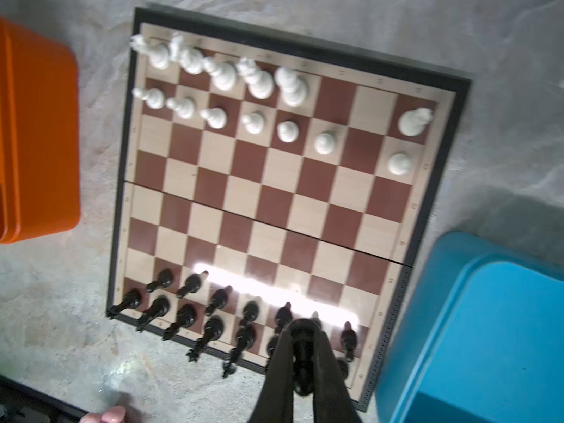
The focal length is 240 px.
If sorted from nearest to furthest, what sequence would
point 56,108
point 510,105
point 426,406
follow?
point 510,105, point 426,406, point 56,108

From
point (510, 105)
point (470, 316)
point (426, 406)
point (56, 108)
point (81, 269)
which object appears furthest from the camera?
point (81, 269)

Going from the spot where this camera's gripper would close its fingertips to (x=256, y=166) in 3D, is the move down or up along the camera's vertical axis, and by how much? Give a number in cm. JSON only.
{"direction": "up", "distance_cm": 8.7}

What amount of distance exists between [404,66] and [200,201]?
204mm

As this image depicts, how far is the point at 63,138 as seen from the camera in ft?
0.85

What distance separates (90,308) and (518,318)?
0.45m

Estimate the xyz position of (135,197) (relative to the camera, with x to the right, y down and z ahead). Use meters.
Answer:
(-0.142, -0.013, 0.247)

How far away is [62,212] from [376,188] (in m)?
0.32

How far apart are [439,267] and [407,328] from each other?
0.06m

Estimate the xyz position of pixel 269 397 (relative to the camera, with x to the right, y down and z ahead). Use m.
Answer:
(-0.003, 0.046, 0.063)

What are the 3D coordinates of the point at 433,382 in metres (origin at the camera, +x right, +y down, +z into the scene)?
(0.146, 0.154, 0.218)

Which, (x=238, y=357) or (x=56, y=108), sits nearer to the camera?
(x=238, y=357)

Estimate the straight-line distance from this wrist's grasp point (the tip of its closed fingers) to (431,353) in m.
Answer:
0.12

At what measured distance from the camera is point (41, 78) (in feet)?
0.77

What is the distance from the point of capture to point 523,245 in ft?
0.61

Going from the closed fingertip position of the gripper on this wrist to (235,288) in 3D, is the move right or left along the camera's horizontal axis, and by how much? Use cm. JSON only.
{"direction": "left", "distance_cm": 5.1}

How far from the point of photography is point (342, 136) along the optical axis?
19.4 cm

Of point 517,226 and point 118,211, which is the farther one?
point 118,211

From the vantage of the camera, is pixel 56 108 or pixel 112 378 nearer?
pixel 56 108

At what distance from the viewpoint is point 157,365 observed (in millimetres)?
295

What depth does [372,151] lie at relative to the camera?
7.49 inches

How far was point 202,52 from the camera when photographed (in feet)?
0.69

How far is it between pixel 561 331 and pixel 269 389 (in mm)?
277

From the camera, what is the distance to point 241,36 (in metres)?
0.20

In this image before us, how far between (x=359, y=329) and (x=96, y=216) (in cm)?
29.9

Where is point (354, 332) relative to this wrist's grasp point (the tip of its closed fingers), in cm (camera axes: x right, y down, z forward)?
(6.0, 5.5, 12.1)

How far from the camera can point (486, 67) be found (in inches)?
6.87
